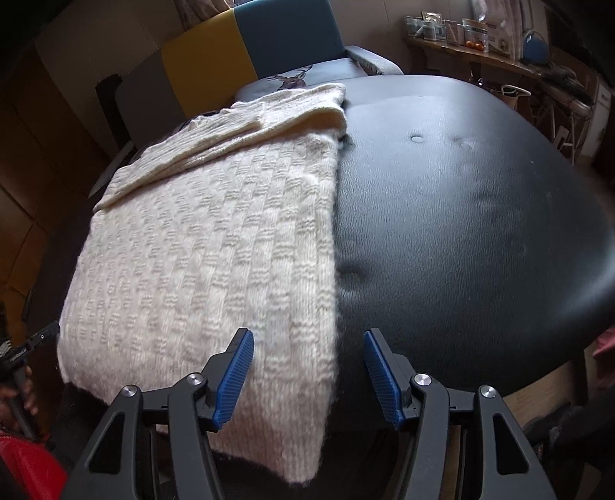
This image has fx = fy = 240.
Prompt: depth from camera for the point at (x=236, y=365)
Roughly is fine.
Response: around 9 centimetres

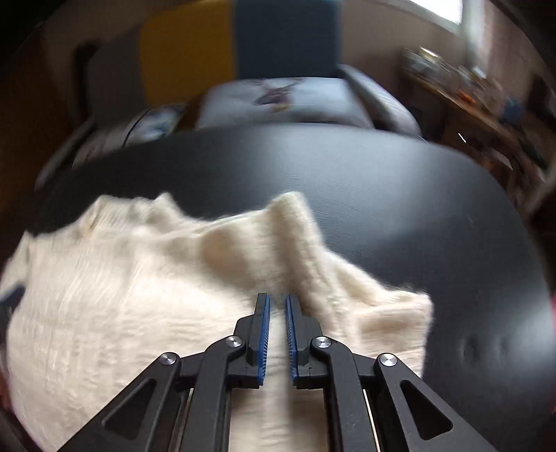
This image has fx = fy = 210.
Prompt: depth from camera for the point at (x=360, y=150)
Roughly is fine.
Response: around 24 centimetres

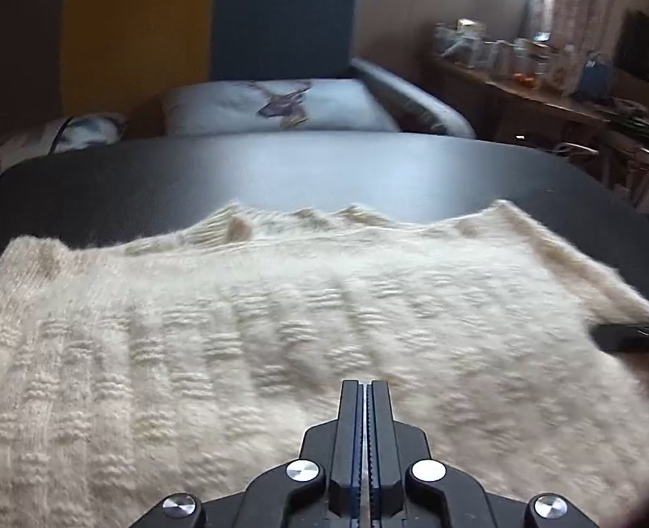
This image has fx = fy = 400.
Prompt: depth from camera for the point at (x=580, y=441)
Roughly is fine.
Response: around 13 centimetres

